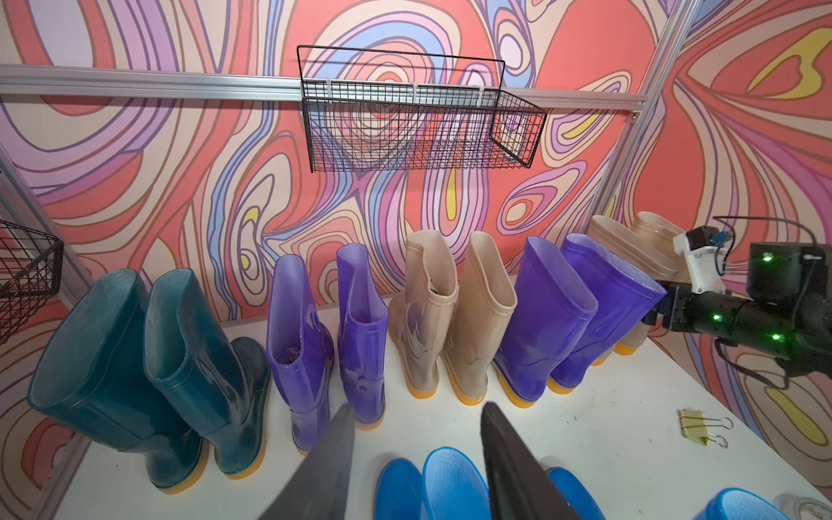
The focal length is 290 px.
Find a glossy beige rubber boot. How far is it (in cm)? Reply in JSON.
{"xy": [423, 307], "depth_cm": 41.3}
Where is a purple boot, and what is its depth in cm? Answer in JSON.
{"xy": [556, 309], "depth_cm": 41.2}
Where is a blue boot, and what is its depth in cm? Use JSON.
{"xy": [212, 376], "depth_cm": 33.3}
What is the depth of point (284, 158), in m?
0.550
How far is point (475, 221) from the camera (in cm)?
77.0
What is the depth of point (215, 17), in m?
0.423
